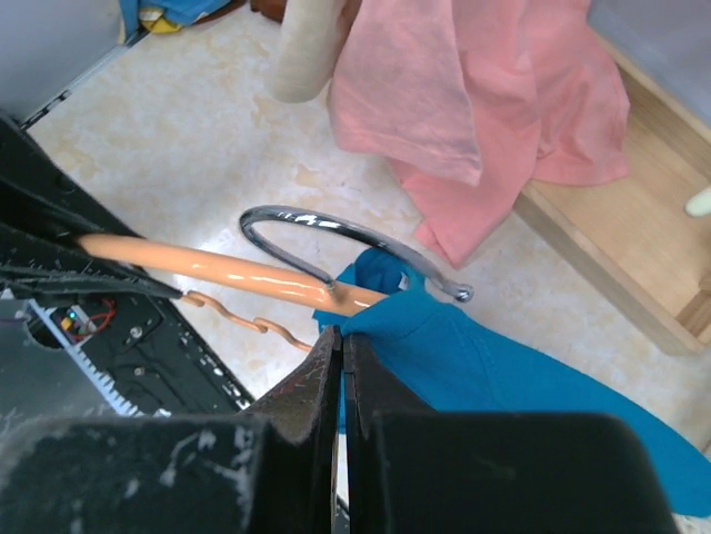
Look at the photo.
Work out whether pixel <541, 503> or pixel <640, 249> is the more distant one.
pixel <640, 249>
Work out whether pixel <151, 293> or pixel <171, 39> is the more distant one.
pixel <171, 39>
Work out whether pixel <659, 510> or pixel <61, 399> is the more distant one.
pixel <61, 399>
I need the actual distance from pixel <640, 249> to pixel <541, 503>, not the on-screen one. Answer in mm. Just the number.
655
